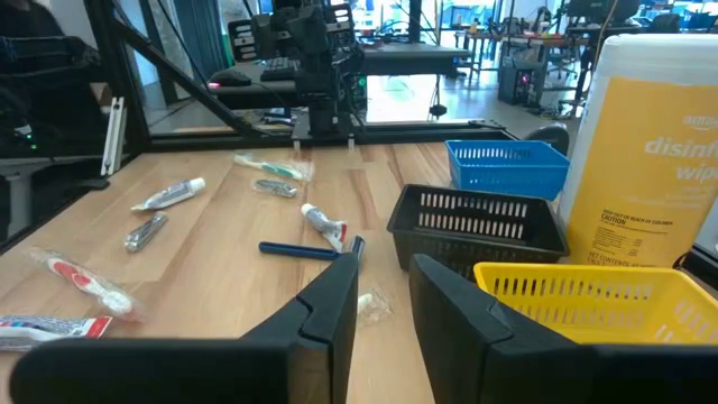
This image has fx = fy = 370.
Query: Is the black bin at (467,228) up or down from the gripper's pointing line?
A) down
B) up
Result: A
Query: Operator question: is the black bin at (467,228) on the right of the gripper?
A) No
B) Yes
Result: B
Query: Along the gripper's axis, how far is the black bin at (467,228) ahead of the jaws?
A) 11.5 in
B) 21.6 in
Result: A
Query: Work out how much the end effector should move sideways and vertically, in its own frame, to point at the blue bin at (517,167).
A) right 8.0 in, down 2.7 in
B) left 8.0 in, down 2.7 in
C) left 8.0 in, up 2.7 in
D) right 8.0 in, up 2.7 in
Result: A
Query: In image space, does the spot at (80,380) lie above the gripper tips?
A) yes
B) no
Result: B
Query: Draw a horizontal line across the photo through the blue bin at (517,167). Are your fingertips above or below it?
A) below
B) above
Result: A
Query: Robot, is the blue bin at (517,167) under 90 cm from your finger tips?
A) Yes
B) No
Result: A
